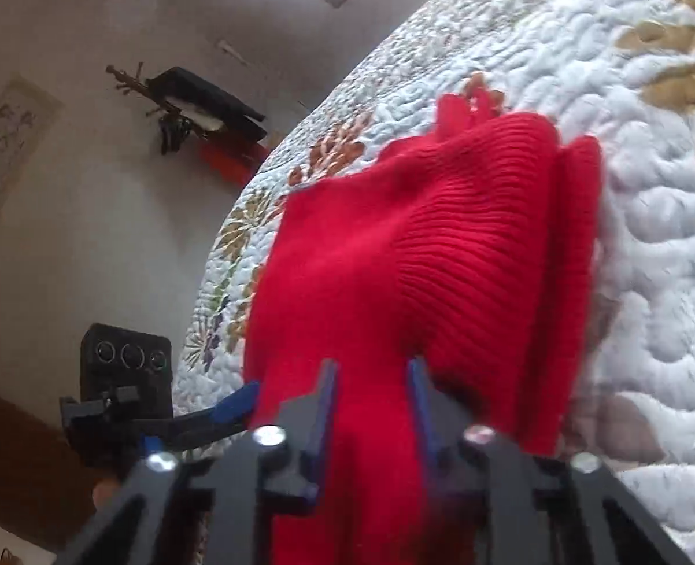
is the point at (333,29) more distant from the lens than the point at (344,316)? Yes.
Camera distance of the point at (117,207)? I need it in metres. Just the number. 1.93
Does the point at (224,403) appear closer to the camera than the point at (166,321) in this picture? Yes.
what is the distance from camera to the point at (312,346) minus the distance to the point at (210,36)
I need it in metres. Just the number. -1.96
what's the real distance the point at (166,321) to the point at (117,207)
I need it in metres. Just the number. 0.82
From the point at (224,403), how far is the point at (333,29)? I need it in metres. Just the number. 2.37
